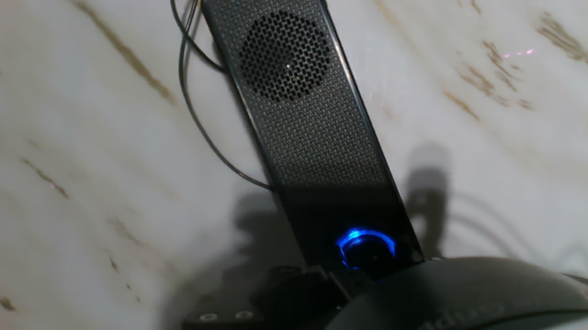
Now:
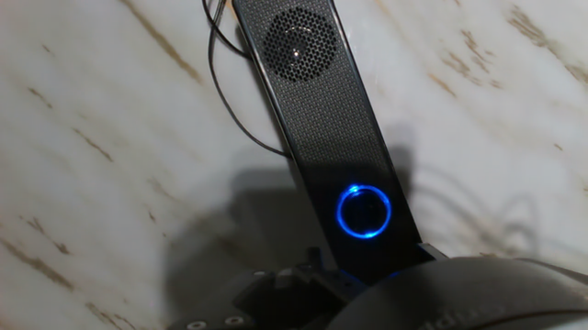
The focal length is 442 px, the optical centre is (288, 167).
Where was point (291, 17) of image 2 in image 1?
[274, 23]
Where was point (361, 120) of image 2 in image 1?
[362, 149]
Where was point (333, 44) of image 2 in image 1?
[326, 55]
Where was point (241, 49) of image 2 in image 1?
[218, 62]
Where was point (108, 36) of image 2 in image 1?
[66, 50]
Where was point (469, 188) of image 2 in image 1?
[495, 229]
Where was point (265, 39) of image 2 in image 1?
[241, 50]
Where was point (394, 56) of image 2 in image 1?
[402, 71]
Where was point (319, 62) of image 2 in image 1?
[308, 78]
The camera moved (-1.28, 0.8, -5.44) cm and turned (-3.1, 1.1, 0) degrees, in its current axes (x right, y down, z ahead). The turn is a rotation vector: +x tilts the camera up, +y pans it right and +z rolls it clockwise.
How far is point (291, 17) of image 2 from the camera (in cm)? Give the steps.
In image 1: (274, 23)
Lens distortion: small
Without the rotation = (274, 23) rotated by (3.1, -1.1, 0) degrees = (265, -4)
Parallax in x = 265 - 291 = -26 px
Pixels from centre = 265 - 288 = -23 px
Depth = (focal length · move right - pixels from centre · move ahead) / parallax = (442 · (-1.28) - (-23) · (-5.44)) / (-26) = (-565.76 - 125.12) / (-26) = -690.88 / (-26) = 26.6 cm
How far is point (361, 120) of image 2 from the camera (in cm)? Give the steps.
In image 1: (362, 149)
Lens distortion: small
Without the rotation = (362, 149) rotated by (3.1, -1.1, 0) degrees = (354, 125)
Parallax in x = 354 - 361 = -7 px, too small to triangulate
Depth by eye ≈ 26.9 cm
